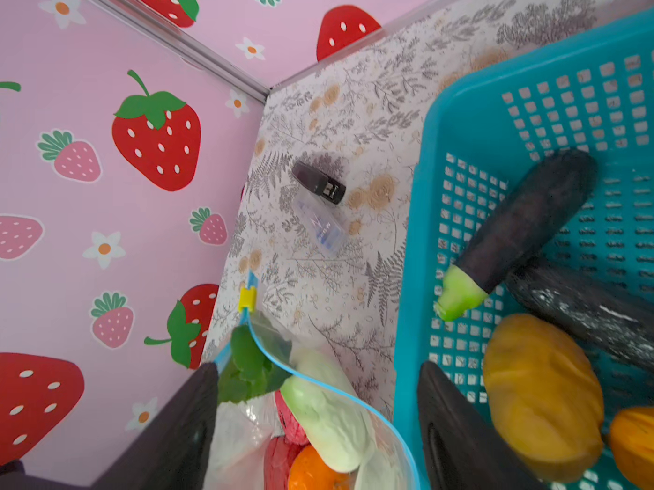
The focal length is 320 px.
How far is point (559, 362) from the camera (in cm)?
19.0
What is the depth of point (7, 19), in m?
0.499
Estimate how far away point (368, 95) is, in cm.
47.4
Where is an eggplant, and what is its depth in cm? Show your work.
Location: (554, 188)
Endpoints: (438, 314), (587, 153)
Apparent span = √((587 - 438)² + (314 - 153)²) = 219 px
Actual span ≈ 15.6 cm
Depth = focal length × actual span / apparent span = 320 × 15.6 / 219 = 22.8 cm
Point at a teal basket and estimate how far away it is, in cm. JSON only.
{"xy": [651, 93], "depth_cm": 18.9}
